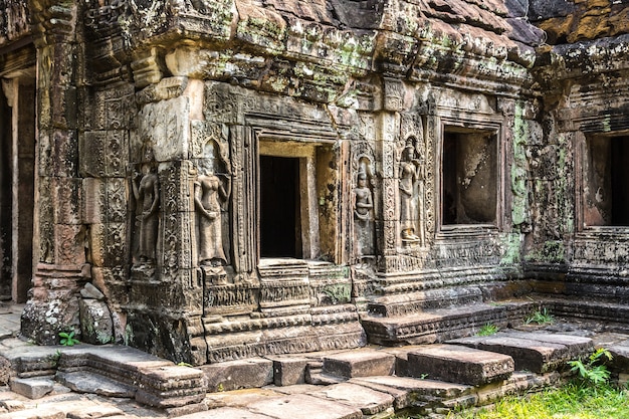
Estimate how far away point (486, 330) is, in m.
8.14
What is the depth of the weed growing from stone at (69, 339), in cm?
698.0
